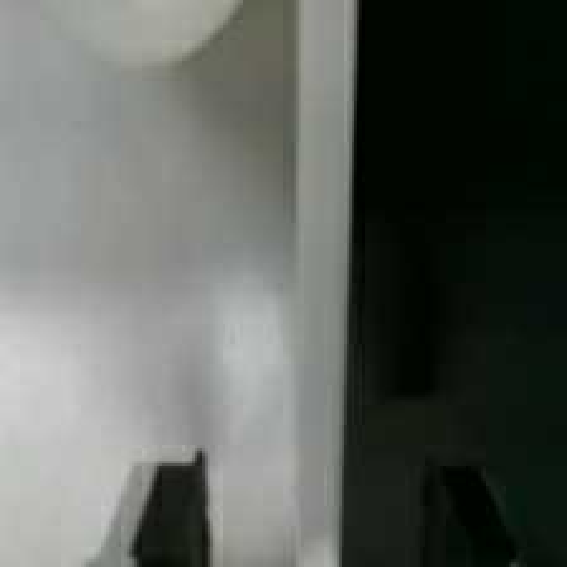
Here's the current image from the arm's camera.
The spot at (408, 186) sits 0.085 m from the camera.
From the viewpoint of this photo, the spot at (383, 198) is 0.085 m away.
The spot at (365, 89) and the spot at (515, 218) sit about 0.037 m from each other.
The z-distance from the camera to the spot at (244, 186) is 0.081 m.
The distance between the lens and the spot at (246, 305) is 0.087 m.
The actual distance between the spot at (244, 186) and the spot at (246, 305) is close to 0.015 m.
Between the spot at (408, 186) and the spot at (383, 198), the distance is 0.005 m.
